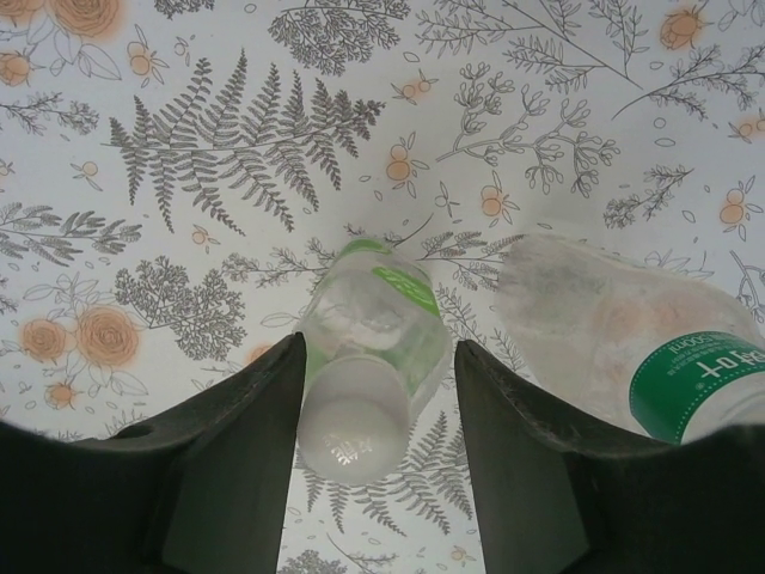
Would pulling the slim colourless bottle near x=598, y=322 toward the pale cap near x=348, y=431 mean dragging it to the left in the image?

yes

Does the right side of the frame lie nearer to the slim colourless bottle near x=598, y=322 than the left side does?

yes

